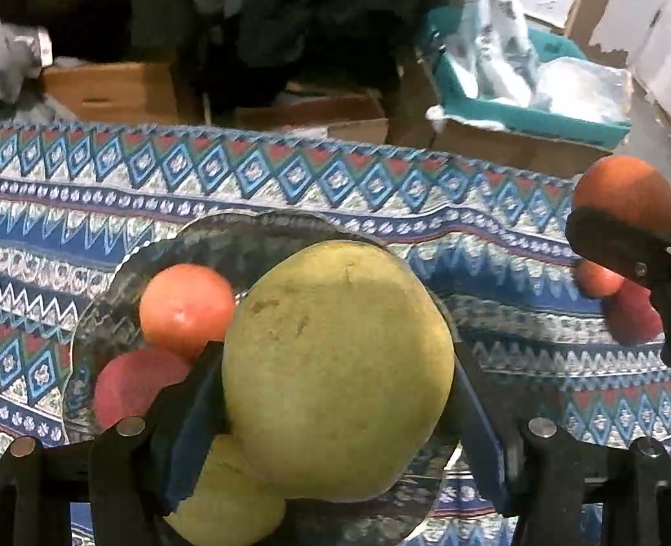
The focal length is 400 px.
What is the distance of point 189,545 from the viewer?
167 mm

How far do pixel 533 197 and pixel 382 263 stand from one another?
314 millimetres

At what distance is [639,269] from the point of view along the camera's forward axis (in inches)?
3.91

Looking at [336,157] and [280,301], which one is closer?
[280,301]

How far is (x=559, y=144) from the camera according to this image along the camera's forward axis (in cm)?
52.8

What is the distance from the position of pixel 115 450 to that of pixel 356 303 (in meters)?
0.063

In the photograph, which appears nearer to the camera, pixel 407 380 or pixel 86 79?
pixel 407 380

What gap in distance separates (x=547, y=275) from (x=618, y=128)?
407 millimetres

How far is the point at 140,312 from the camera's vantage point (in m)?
0.230

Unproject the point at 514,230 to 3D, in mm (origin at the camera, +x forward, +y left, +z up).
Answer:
(336, -163, 36)

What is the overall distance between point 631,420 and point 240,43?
0.637m

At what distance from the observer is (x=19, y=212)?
289 mm

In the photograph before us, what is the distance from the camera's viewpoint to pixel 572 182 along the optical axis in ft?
1.200

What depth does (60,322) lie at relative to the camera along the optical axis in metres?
0.262

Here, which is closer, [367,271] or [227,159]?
[367,271]

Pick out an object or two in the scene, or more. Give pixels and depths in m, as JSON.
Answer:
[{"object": "pomelo", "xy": [339, 370], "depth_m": 0.084}]

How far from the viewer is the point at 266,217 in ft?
0.899

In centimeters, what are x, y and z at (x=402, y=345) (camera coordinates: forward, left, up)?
(9.0, -1.5, -1.7)
